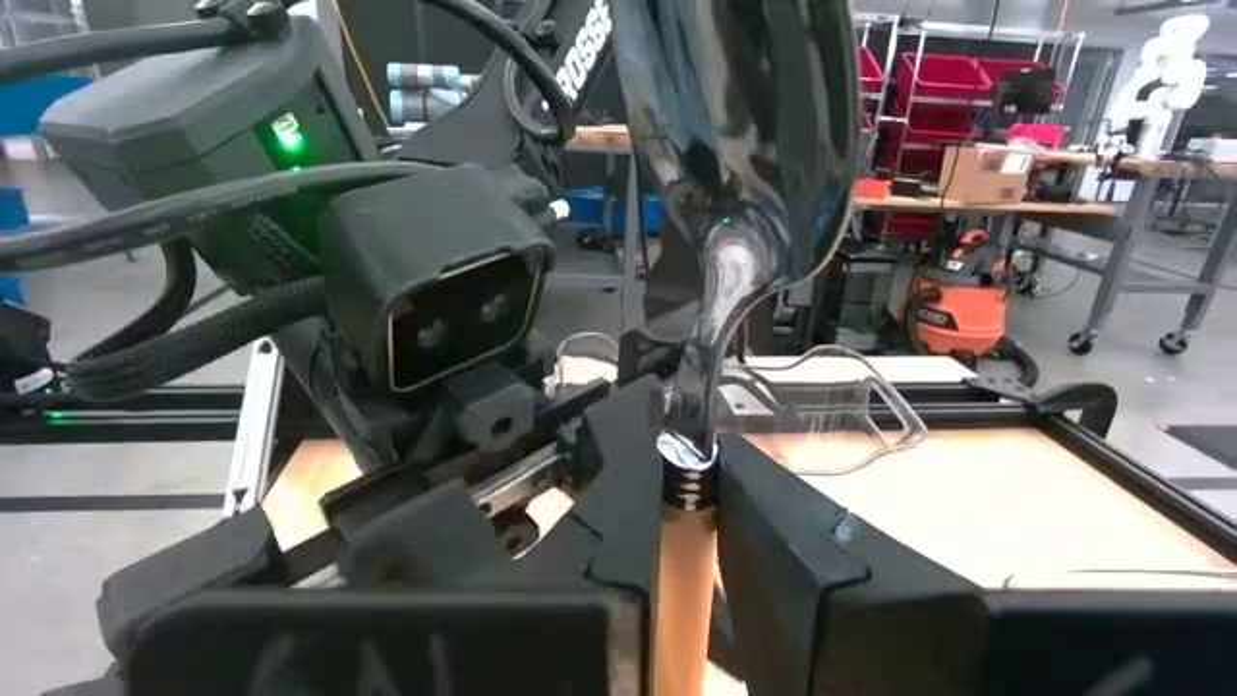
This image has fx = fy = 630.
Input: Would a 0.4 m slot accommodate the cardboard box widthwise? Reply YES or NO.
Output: YES.
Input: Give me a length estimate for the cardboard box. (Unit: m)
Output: 0.373 m.
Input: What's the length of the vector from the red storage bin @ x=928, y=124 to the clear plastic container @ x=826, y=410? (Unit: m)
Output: 4.014 m.
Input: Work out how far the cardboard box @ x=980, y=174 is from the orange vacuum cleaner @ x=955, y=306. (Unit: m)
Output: 0.579 m.
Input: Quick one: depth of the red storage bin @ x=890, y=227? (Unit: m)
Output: 3.163 m.
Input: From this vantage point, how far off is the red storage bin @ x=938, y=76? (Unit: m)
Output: 3.872 m.
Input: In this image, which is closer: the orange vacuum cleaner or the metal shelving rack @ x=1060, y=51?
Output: The orange vacuum cleaner.
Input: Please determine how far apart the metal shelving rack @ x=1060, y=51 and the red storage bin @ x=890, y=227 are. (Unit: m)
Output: 2.252 m.
